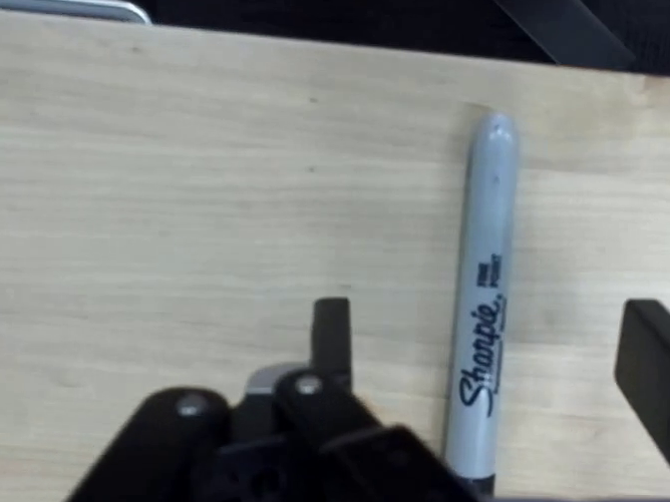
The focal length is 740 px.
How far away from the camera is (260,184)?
172 mm

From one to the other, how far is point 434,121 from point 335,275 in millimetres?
43

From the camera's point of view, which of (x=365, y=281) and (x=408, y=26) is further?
(x=408, y=26)

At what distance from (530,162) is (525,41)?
3.017 feet

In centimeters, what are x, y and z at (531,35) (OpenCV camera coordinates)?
(26.5, -29.2, 99.4)

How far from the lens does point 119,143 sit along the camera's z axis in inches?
6.64

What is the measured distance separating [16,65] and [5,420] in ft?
0.267

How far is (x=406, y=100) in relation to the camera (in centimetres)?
17.3

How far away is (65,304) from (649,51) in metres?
1.067

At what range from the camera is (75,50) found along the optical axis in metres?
0.165

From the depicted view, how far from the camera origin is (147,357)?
175 mm

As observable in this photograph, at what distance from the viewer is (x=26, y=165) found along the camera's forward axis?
16.7 centimetres

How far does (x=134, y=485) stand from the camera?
9.6cm

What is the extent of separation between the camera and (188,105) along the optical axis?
0.169m

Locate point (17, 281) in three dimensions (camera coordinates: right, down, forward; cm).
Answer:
(-7.3, 0.7, 17.0)

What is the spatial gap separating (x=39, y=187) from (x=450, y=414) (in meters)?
0.110

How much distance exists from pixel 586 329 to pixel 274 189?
3.36 inches

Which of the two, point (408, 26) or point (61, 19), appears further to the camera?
point (408, 26)

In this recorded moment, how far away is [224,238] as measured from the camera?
173 mm

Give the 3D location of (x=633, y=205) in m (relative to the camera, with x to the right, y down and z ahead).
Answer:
(0.074, -0.011, 0.180)

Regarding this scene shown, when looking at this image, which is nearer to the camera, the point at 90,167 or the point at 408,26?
the point at 90,167
